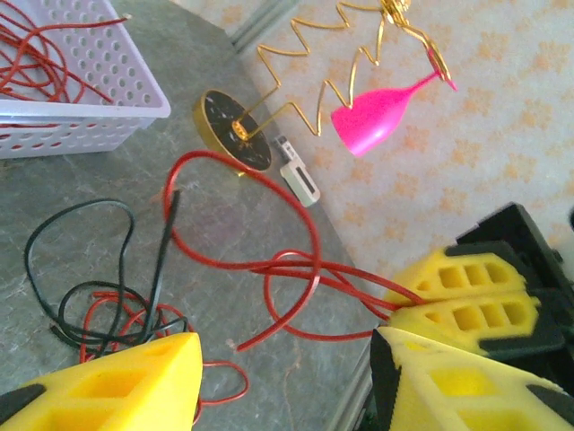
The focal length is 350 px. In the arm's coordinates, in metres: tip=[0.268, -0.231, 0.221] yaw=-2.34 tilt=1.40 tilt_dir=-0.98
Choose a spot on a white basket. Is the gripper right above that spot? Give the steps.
White basket: at (102, 56)
Spot straight below the gripper: below the image
Gap right in the image ≈ -0.100 m
Gap up in the image ≈ 0.307 m
Image right, in the arm's axes = (cos(yaw), sin(yaw)) = (cos(-2.34), sin(-2.34)) = (-0.696, -0.718)
Image up, in the arm's axes = (-sin(yaw), cos(yaw)) = (0.718, -0.696)
Move = gap right × image right + gap up × image up = -0.100 × (-0.696, -0.718) + 0.307 × (0.718, -0.696) = (0.290, -0.142) m
Target = tip + move = (0.268, -0.231) + (0.290, -0.142) = (0.558, -0.373) m
Length of the move = √(0.290² + (-0.142)²) = 0.323 m
Lined up (within 0.02 m)? 0.323 ≥ 0.02, so no
